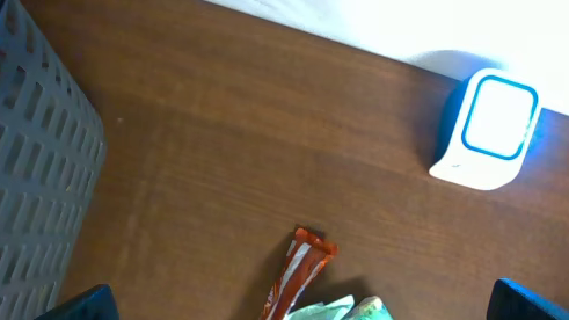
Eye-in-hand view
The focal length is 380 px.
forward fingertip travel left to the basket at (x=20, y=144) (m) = 0.162
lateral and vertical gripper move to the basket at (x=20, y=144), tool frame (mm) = 192 to the left; 22 down
